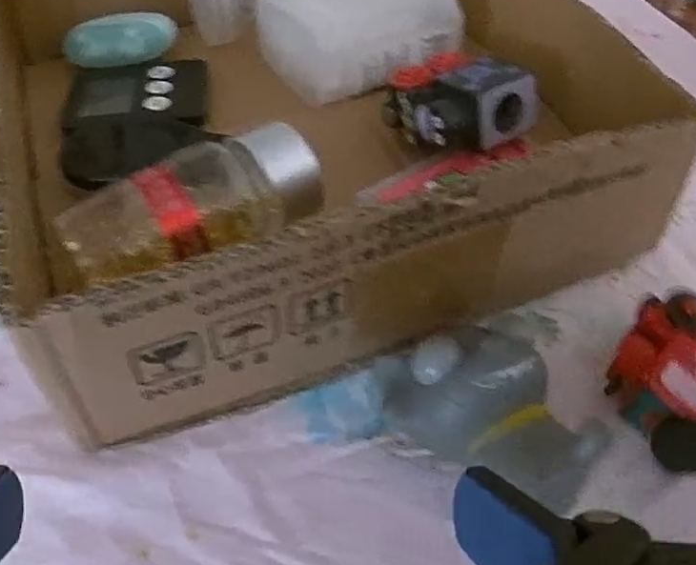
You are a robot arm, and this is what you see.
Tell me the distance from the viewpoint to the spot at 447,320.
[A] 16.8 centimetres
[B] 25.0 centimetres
[B] 25.0 centimetres
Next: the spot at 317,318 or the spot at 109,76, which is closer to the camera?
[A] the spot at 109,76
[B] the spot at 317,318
[B] the spot at 317,318
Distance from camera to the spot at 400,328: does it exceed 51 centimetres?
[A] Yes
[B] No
[B] No
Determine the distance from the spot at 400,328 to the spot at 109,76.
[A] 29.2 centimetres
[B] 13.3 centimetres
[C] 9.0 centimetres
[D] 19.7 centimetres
[D] 19.7 centimetres
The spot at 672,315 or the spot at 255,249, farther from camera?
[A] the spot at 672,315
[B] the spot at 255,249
[A] the spot at 672,315
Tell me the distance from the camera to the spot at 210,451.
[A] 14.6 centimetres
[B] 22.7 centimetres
[B] 22.7 centimetres
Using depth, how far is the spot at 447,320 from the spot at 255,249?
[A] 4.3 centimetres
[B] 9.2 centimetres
[B] 9.2 centimetres
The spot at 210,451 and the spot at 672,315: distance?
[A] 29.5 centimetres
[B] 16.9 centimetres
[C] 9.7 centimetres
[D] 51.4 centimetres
[B] 16.9 centimetres
